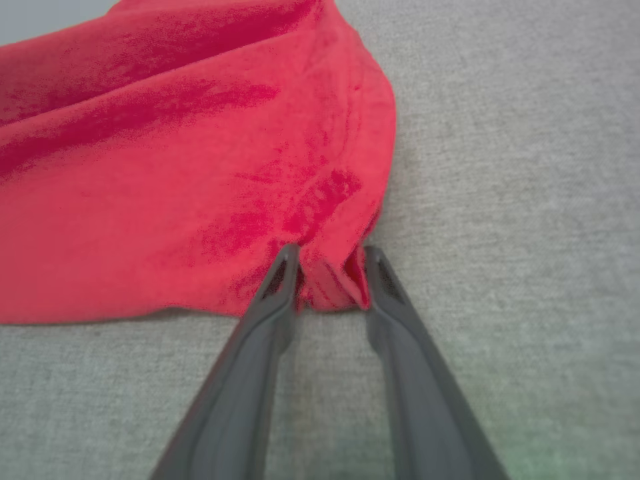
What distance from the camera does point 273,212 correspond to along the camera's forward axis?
0.11 m

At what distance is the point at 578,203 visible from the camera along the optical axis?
0.09m

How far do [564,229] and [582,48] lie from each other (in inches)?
3.58

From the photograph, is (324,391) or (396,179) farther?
(396,179)

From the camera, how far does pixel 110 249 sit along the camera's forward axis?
0.384ft

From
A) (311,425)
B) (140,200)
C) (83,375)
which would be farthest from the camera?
(140,200)

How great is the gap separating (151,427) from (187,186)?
8.0 cm

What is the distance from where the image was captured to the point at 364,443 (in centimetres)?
7.6

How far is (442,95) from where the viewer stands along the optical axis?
12.5 cm

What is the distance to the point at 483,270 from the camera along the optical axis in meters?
0.09

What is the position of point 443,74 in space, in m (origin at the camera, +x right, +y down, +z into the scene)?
(0.051, -0.069, 0.131)

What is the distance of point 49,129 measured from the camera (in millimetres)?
141

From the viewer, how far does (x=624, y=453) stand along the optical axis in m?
0.06

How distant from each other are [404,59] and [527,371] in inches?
5.23

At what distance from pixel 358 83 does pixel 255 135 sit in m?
0.04

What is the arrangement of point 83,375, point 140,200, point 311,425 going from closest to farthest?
point 311,425 → point 83,375 → point 140,200

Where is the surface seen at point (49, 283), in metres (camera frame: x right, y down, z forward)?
(-0.096, 0.015, 0.116)

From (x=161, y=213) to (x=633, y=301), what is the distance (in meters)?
0.15

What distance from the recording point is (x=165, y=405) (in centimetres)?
9.2

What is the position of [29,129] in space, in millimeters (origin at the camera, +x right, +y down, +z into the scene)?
(-126, -48, 141)

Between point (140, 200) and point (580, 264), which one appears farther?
point (140, 200)

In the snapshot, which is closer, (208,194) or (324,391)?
(324,391)

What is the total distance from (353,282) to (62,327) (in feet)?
0.33
